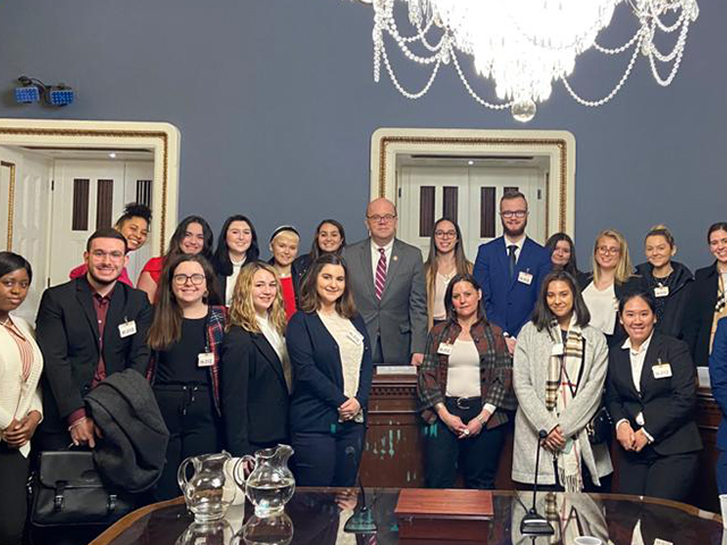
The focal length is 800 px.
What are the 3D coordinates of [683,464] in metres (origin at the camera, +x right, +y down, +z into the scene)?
(1.35, 0.81, 3.33)

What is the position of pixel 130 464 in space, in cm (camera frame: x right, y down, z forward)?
(-86, 71, 303)

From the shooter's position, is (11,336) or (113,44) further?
(113,44)

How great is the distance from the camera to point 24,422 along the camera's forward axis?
10.3ft

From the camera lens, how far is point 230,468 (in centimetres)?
238

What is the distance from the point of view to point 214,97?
20.1 ft

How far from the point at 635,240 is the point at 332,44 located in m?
2.71

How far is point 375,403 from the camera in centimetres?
392

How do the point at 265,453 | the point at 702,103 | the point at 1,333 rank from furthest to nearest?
the point at 702,103 > the point at 1,333 > the point at 265,453

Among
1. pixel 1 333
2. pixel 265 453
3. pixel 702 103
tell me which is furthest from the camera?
pixel 702 103

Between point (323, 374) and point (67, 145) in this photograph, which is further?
point (67, 145)

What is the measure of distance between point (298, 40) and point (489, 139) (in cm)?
162

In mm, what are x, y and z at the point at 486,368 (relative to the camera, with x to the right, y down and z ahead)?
(573, 446, 3711)

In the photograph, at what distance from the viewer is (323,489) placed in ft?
8.69

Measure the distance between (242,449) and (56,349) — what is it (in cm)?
84

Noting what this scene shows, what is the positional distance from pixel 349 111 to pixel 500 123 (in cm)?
114

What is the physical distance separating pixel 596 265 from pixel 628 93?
6.65ft

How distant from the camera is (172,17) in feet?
20.3

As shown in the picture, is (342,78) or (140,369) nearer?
(140,369)

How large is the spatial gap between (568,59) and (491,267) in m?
1.90

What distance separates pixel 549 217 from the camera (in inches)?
237

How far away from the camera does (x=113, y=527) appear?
226cm

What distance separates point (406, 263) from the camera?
4.56 metres
